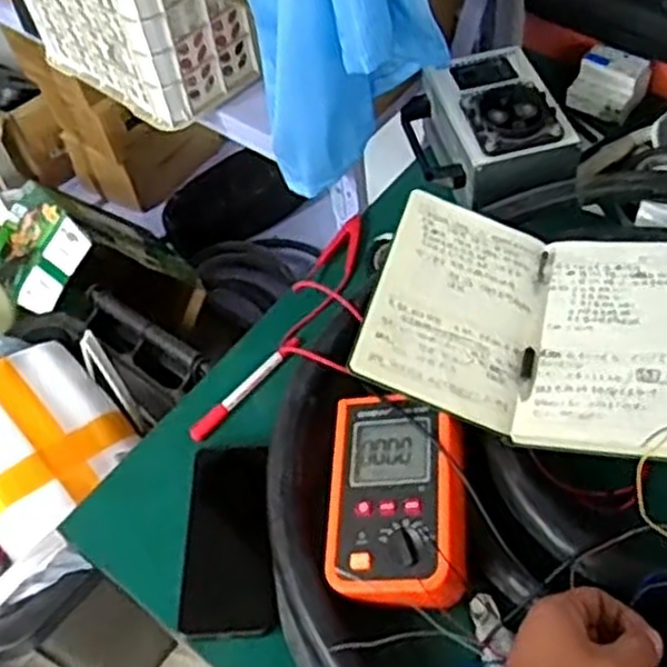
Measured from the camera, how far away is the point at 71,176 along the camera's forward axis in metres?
1.98

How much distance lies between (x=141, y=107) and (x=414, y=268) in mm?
657

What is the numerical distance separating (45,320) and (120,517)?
1.976 ft

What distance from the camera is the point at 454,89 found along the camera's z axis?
87.7 centimetres

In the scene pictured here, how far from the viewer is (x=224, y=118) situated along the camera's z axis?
1245 mm

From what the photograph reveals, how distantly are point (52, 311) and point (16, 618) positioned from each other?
48.2 cm

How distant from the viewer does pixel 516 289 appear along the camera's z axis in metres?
0.75

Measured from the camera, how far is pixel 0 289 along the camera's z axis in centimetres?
141.8

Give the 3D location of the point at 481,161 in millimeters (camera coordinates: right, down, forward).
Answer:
(156, -182, 833)

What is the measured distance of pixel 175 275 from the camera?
4.824ft

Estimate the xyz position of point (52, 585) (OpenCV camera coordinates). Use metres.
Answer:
(-0.330, 0.290, 1.035)

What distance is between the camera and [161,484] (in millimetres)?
774

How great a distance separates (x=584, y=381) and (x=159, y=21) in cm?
73.9

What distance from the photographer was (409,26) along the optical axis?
0.82 meters

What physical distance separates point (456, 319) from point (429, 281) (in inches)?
1.67

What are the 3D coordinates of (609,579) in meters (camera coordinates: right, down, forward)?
(0.209, 0.181, 0.634)

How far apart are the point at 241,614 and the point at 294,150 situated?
0.52 metres

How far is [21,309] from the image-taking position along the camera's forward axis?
4.431 feet
